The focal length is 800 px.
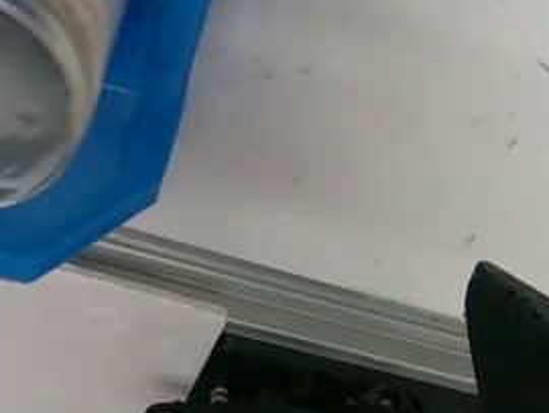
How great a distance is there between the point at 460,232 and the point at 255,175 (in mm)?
105

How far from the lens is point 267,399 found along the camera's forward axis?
1.481 feet

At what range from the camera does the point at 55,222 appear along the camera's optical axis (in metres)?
0.260

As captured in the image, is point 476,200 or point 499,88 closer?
point 499,88

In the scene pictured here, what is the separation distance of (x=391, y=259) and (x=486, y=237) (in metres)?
0.047

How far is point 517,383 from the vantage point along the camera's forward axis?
0.393 feet

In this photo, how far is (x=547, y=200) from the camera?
0.376 metres

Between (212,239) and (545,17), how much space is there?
18.0 cm

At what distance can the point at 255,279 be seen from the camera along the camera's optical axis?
1.323 feet

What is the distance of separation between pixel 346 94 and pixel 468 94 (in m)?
0.052

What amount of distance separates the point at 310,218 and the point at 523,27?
129 millimetres

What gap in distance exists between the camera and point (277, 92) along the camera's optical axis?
0.338m

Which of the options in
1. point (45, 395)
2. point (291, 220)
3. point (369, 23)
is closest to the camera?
point (369, 23)

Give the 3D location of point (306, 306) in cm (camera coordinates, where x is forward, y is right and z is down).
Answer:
(41.5, 1.6, 5.1)

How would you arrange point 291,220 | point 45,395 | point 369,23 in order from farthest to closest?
point 45,395
point 291,220
point 369,23

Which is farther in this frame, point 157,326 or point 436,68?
point 157,326

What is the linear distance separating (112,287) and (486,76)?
0.204 meters

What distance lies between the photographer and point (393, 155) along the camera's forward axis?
1.179 feet

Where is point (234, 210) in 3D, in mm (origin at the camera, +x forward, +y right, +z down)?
(376, -19, 2)

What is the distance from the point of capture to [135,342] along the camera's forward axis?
1.383ft

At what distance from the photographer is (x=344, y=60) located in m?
0.330

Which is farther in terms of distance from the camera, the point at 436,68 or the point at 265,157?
the point at 265,157

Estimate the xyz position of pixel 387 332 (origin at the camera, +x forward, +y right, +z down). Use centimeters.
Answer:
(42.8, 6.0, 6.7)
